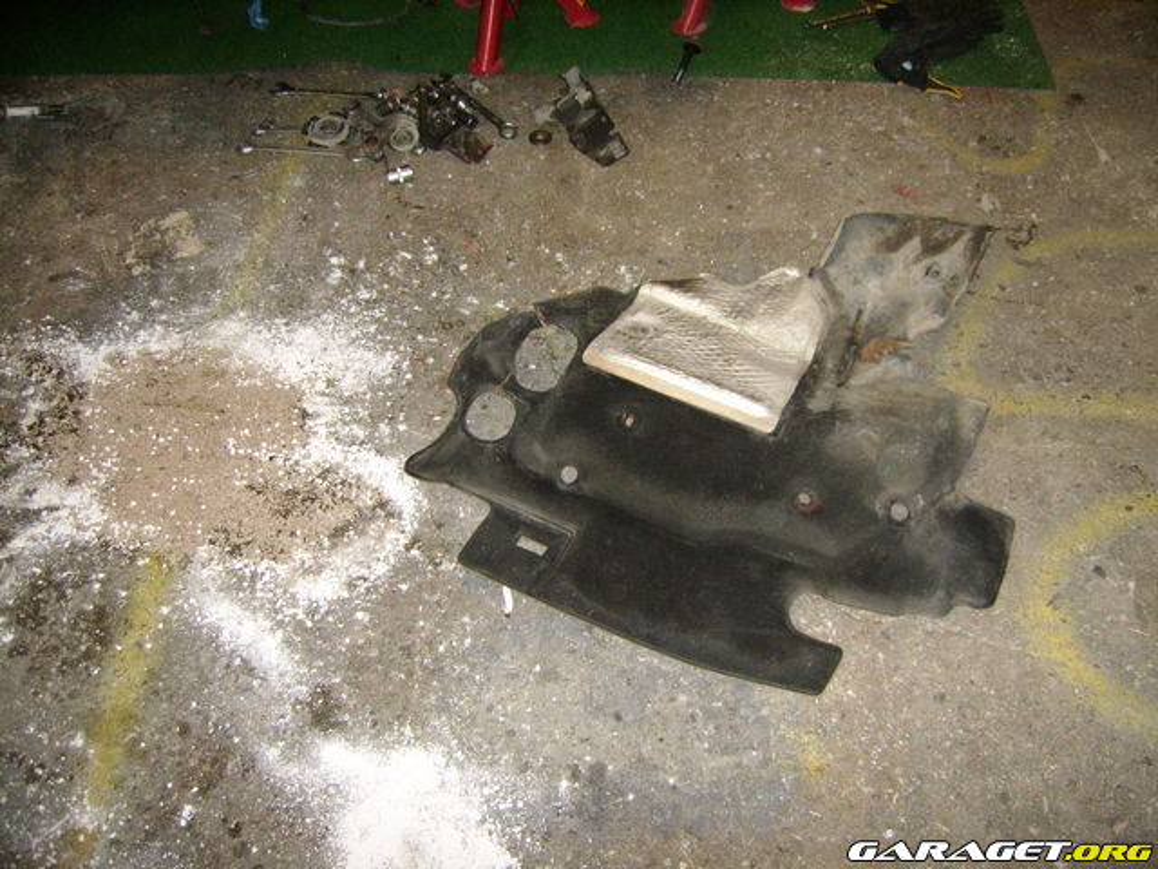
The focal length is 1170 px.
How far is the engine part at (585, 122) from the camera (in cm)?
204.1
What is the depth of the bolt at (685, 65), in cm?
215.8
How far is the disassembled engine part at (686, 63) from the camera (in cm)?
215.8
